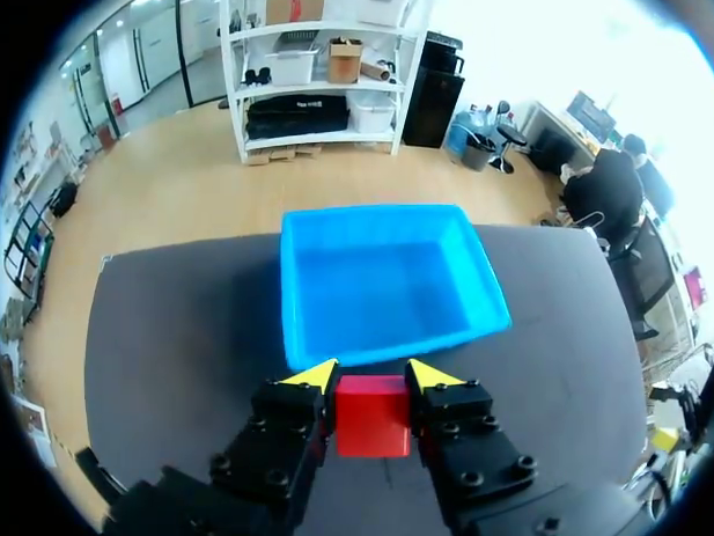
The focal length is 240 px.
Question: Depth difference? the spot at (344, 193) vs. the spot at (324, 343). Measure in centimeters. Digits only.
Answer: 111.0

Question: Is the spot at (288, 266) less than 30 cm out from the lens? Yes or no?
Answer: Yes.

Question: From this vantage point, how far off is the spot at (275, 239) (centimeters)? Digits only.
Answer: 33.4

Question: Give me the direct distance from the spot at (275, 239) to the spot at (212, 224). Measure in centimeters. Digits only.
Answer: 113.6

Question: What's the depth of the spot at (284, 155) in this frame (centimeters)? Digits only.
Answer: 148.8

Question: Is the spot at (212, 224) in excess of 70 cm from the lens? Yes or no?
Answer: Yes.

